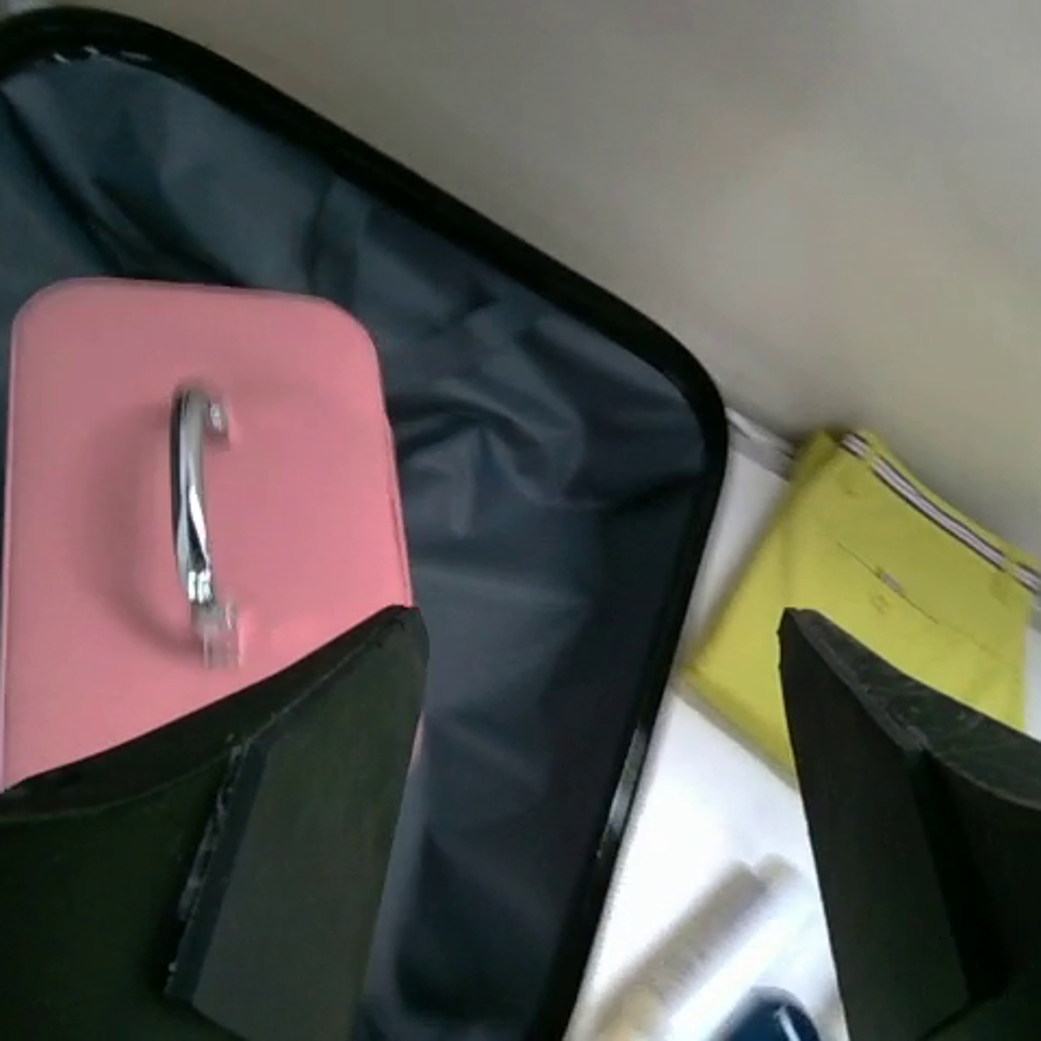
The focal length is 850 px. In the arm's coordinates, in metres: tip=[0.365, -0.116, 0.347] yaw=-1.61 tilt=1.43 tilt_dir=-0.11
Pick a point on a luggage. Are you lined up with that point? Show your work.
Luggage: at (111, 150)
Where the gripper would land if lowered straight down: (382, 807)
Gap right in the picture ~ -0.169 m
Gap up in the picture ~ 0.328 m
Picture right, in the arm's axes = (cos(yaw), sin(yaw)) = (cos(-1.61), sin(-1.61)) = (-0.039, -0.999)
Picture up, in the arm's axes = (-sin(yaw), cos(yaw)) = (0.999, -0.039)
Move = gap right * picture right + gap up * picture up = -0.169 * (-0.039, -0.999) + 0.328 * (0.999, -0.039) = (0.334, 0.156) m
Goal = tip + move = (0.365, -0.116) + (0.334, 0.156) = (0.699, 0.040) m
Distance to move = sqrt(0.334**2 + 0.156**2) = 0.369 m
Lined up (within 0.02 m)? 0.369 >= 0.02, so no
